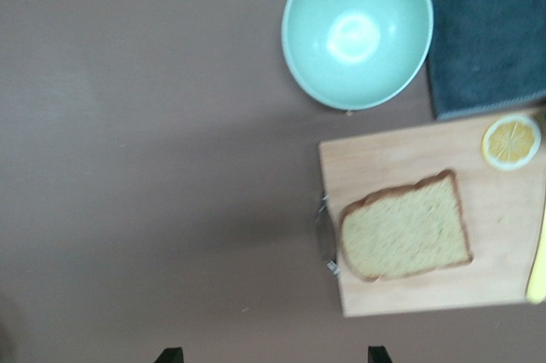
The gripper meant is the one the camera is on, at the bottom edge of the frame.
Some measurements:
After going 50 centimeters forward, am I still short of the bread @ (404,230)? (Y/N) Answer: N
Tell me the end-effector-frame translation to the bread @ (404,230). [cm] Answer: The gripper should go 13.4 centimeters to the right, 2.4 centimeters up and 25.6 centimeters forward.
